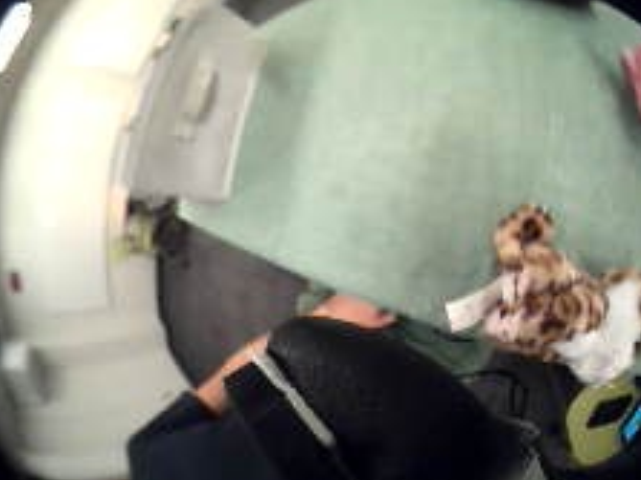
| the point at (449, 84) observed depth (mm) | 169 |
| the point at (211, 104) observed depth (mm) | 264 |
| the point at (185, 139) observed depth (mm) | 252 |
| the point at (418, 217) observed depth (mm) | 192 |
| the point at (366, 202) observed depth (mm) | 217 |
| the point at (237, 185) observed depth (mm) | 324 |
